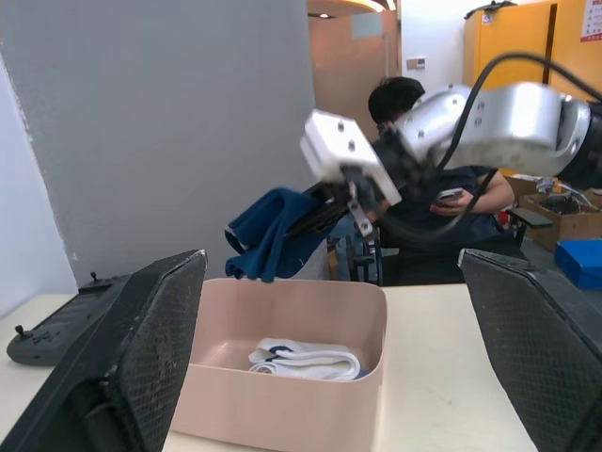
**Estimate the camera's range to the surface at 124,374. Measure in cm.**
The depth is 5.8 cm.

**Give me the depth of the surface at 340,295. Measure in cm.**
It's about 43.5 cm away.

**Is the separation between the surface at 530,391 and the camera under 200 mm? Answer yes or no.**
Yes

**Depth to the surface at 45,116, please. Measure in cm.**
About 71.5 cm from the camera.

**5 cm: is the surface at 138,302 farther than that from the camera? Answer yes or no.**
Yes

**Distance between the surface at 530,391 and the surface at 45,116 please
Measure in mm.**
Looks like 875 mm.

